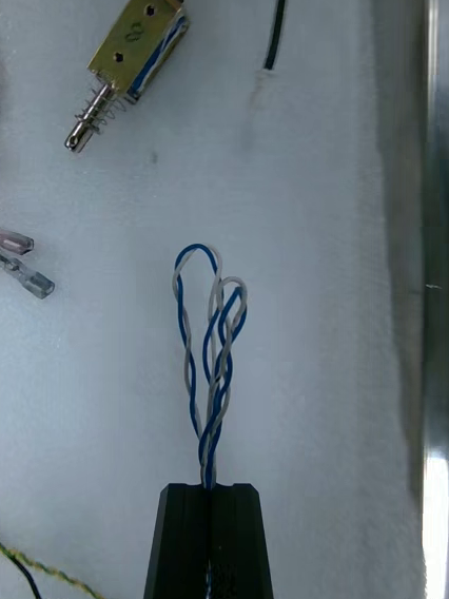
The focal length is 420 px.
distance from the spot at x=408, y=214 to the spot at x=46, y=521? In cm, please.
approx. 18.4 cm
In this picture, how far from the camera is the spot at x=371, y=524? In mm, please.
approx. 165 mm
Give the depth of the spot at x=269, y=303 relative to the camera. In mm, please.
approx. 147 mm
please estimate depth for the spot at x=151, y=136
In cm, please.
approx. 13.6 cm
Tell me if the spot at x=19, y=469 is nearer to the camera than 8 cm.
no
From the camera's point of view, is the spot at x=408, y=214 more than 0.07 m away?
yes
